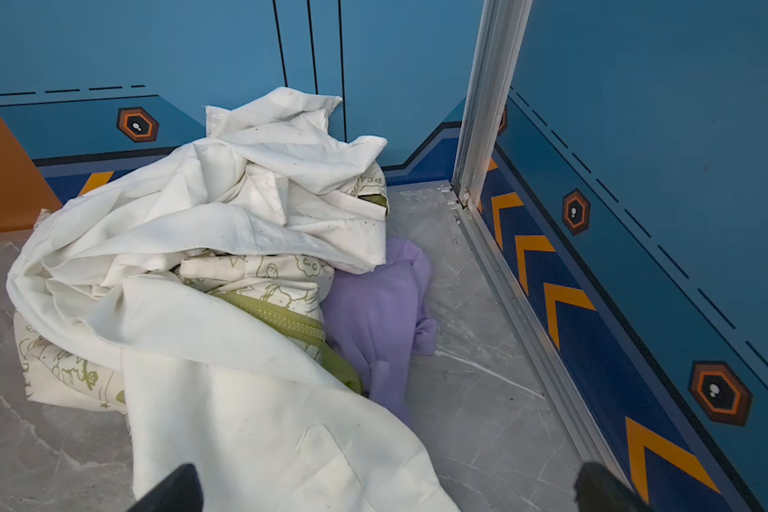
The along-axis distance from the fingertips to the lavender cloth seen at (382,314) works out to 10.0 inches.
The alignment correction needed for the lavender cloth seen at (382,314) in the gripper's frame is 0.1 inches left and 4.7 inches down.
